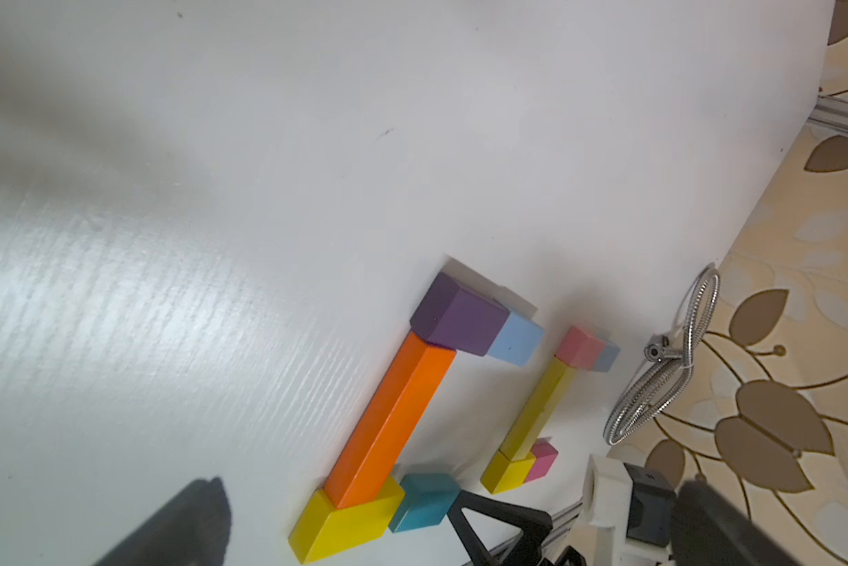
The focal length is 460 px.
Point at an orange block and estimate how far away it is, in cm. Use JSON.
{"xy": [421, 361], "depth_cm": 22.6}
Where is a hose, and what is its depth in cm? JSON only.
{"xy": [655, 387], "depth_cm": 63.5}
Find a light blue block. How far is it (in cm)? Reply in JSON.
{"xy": [431, 490], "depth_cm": 30.2}
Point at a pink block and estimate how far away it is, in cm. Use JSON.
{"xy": [545, 458], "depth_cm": 44.9}
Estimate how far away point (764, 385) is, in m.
0.725
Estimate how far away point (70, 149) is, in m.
0.107
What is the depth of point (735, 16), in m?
0.345
